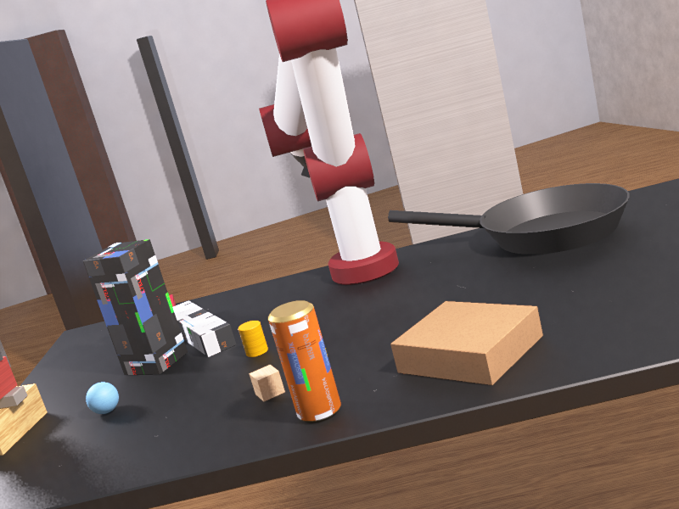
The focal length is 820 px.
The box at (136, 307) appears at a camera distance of 46.1 in.
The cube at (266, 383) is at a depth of 40.4 in.
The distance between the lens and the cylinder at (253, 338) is 45.9 in.
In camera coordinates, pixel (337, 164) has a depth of 51.6 in.
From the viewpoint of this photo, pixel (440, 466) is 73.9 in away.
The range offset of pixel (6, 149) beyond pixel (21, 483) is 64.3 in.
